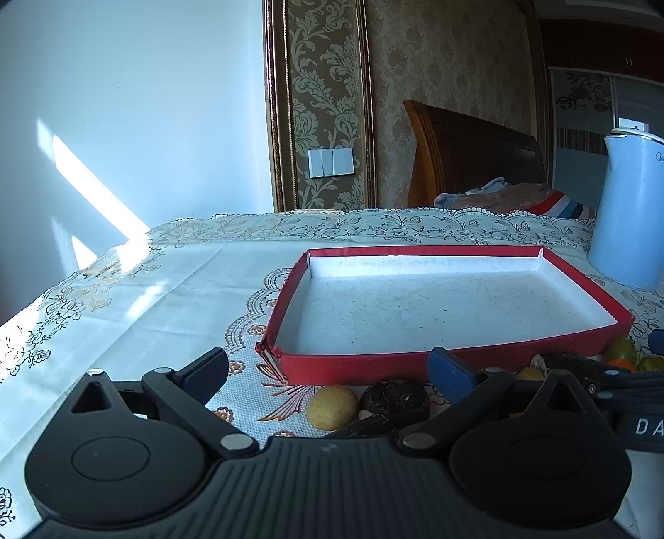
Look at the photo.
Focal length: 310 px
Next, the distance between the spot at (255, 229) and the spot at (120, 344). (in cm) approx 38.6 centimetres
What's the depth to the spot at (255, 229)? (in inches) 23.5 inches.
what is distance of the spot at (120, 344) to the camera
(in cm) About 25.0 centimetres from the camera.
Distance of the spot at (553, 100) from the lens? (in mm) Depth: 2379 millimetres.
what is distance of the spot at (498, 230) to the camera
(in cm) Depth: 52.3 centimetres.
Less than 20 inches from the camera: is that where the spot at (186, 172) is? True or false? False
